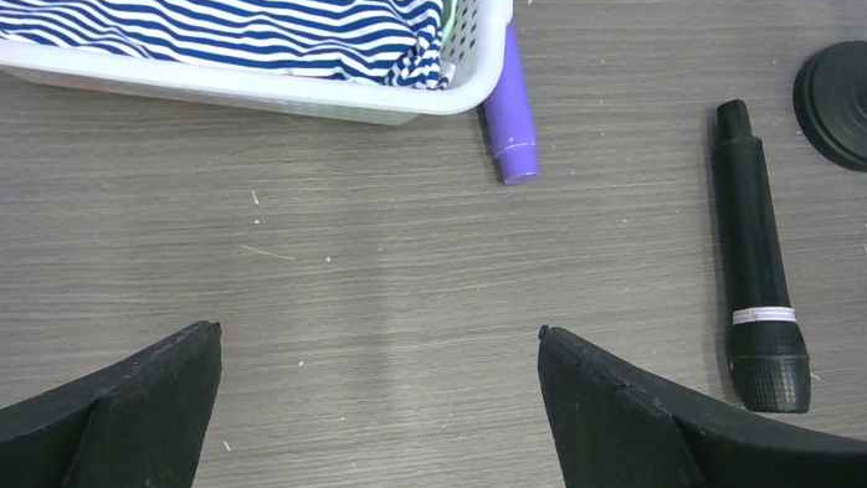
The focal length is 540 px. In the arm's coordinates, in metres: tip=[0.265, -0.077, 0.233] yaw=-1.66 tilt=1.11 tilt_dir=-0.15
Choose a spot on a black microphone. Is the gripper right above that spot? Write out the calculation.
Black microphone: at (765, 342)
Spot straight below the gripper: (341, 369)
Offset right in the image ≈ 0.283 m
Offset up in the image ≈ 0.018 m
Image right, in the arm's axes = (cos(yaw), sin(yaw)) = (cos(-1.66), sin(-1.66)) = (-0.089, -0.996)
Image up, in the arm's axes = (-sin(yaw), cos(yaw)) = (0.996, -0.089)
Move = offset right * image right + offset up * image up = 0.283 * (-0.089, -0.996) + 0.018 * (0.996, -0.089) = (-0.007, -0.283) m
Target = tip + move = (0.265, -0.077) + (-0.007, -0.283) = (0.258, -0.360) m
Distance to move = sqrt((-0.007)^2 + (-0.283)^2) = 0.283 m
Lined up (within 0.02 m)? 0.283 >= 0.02, so no
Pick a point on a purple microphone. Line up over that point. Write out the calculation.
Purple microphone: at (509, 116)
Spot straight below the gripper: (341, 369)
Offset right in the image ≈ 0.112 m
Offset up in the image ≈ 0.175 m
Image right, in the arm's axes = (cos(yaw), sin(yaw)) = (cos(-1.66), sin(-1.66)) = (-0.089, -0.996)
Image up, in the arm's axes = (-sin(yaw), cos(yaw)) = (0.996, -0.089)
Move = offset right * image right + offset up * image up = 0.112 * (-0.089, -0.996) + 0.175 * (0.996, -0.089) = (0.164, -0.127) m
Target = tip + move = (0.265, -0.077) + (0.164, -0.127) = (0.429, -0.204) m
Distance to move = sqrt(0.164^2 + (-0.127)^2) = 0.207 m
Lined up to begin with (within 0.02 m)? 0.207 >= 0.02, so no
